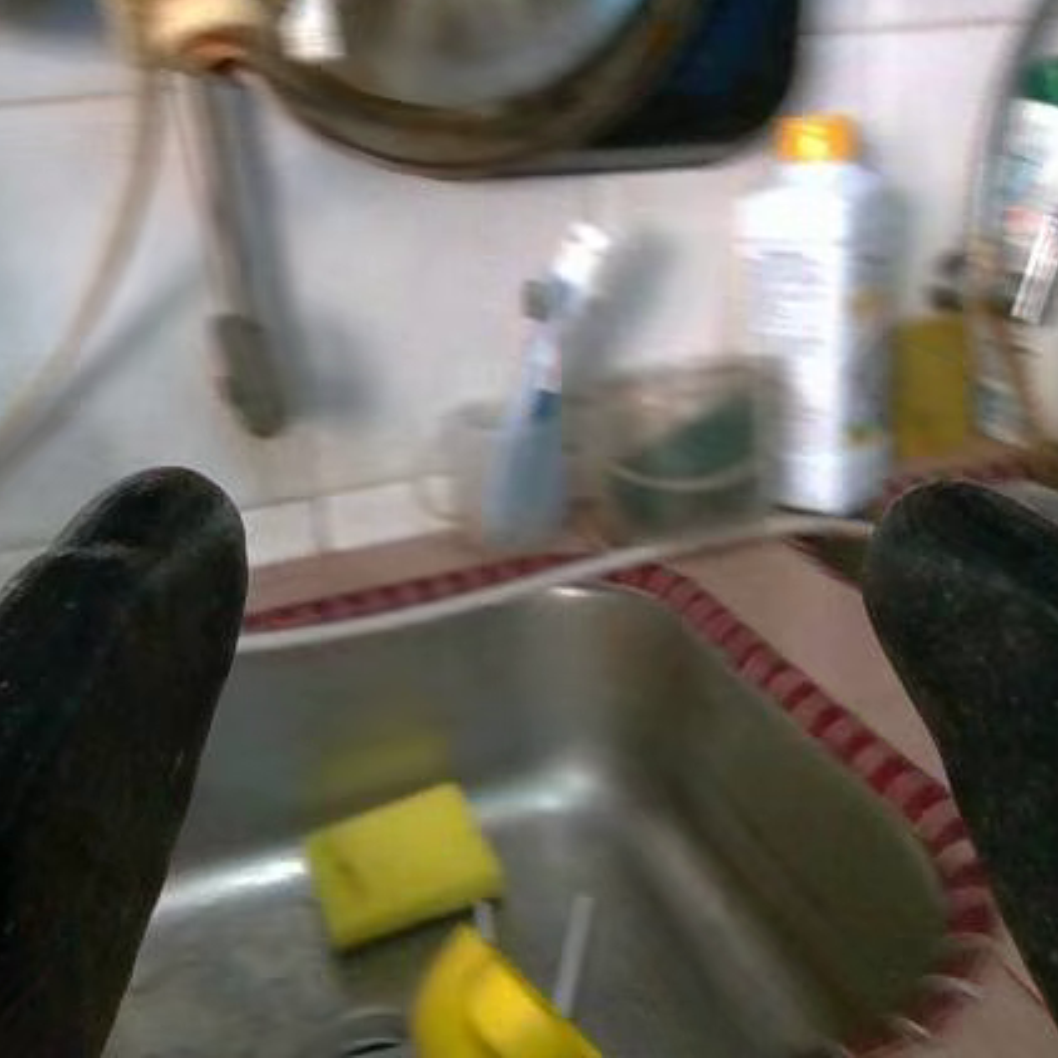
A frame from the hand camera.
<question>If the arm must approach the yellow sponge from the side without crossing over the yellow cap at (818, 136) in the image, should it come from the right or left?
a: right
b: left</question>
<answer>b</answer>
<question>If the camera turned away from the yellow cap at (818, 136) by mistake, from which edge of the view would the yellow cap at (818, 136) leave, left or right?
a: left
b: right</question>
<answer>b</answer>
